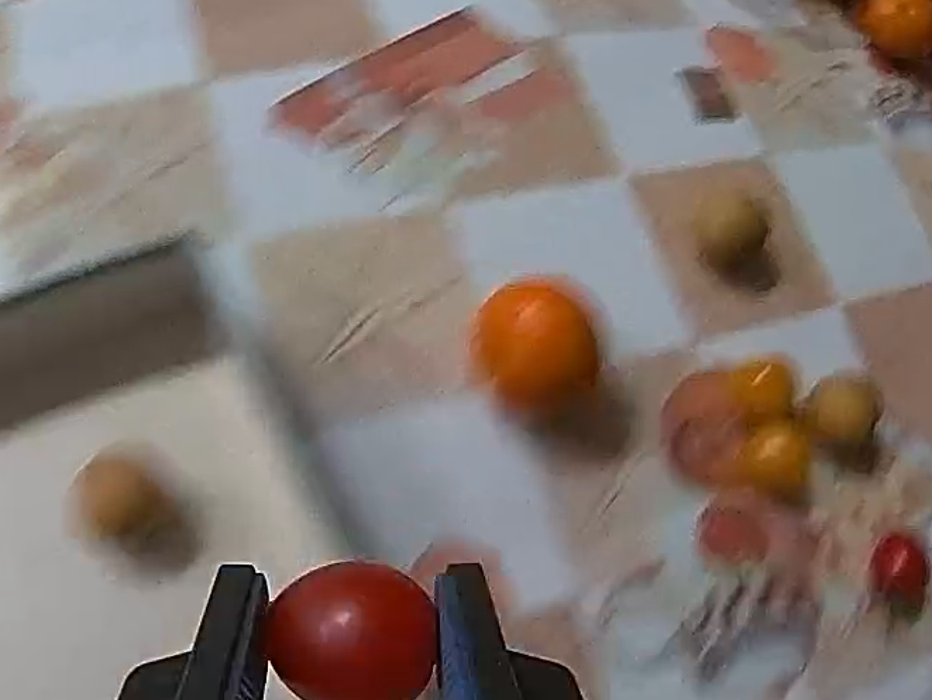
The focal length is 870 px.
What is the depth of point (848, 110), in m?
0.31
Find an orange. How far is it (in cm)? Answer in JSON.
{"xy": [535, 340], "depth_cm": 22.4}
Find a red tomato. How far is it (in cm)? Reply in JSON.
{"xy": [346, 627], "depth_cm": 11.1}
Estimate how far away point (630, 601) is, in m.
0.23
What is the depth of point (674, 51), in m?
0.31
